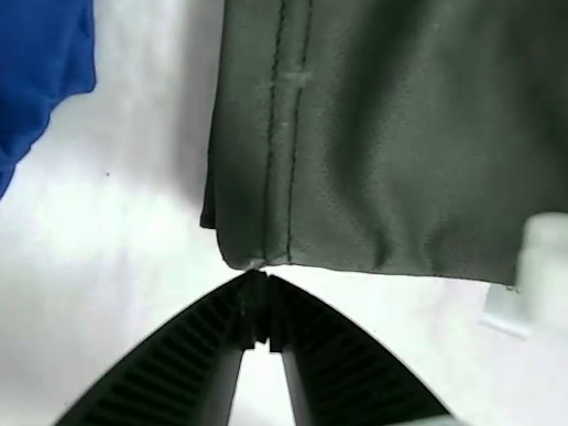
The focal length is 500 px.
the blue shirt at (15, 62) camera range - 116 mm
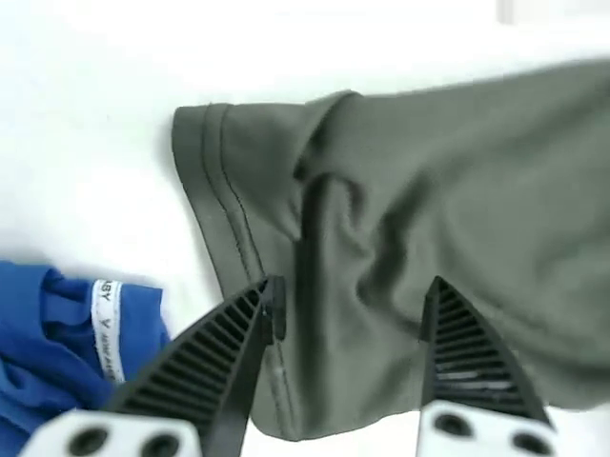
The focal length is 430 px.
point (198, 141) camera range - 162 mm
